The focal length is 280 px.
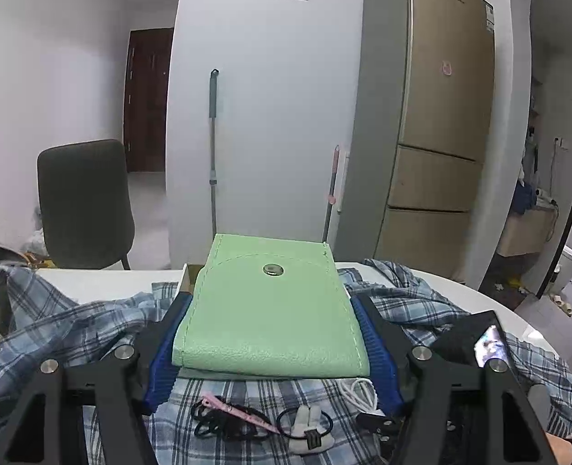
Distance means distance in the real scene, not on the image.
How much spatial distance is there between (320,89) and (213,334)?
4.669 feet

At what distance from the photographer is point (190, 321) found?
3.76 inches

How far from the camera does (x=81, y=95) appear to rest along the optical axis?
2.033 m

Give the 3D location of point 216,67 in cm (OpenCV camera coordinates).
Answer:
(-32.9, -79.1, 114.3)

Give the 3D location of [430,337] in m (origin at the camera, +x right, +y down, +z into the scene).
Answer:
(0.225, 0.163, 0.371)

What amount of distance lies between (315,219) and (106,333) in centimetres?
138.5

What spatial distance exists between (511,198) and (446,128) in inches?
32.90

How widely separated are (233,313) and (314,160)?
1.405 meters

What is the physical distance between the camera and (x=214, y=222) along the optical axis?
1469 millimetres

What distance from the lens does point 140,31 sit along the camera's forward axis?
2.795m

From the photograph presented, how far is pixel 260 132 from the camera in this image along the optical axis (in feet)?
4.346

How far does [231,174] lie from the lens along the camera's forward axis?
54.62 inches

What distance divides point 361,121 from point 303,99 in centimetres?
31.0

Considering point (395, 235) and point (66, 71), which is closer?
point (395, 235)

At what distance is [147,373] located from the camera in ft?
0.219

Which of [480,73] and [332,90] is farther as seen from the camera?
[332,90]

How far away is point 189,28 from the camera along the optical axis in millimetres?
1023

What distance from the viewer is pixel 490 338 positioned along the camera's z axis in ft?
0.491

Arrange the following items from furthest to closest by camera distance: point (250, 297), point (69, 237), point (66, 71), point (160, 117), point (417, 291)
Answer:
1. point (160, 117)
2. point (66, 71)
3. point (69, 237)
4. point (417, 291)
5. point (250, 297)

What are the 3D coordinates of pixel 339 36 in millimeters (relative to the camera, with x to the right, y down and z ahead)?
(289, -1001, 1166)

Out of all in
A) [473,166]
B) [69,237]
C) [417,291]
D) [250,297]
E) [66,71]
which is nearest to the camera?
[250,297]

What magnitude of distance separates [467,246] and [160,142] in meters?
3.839
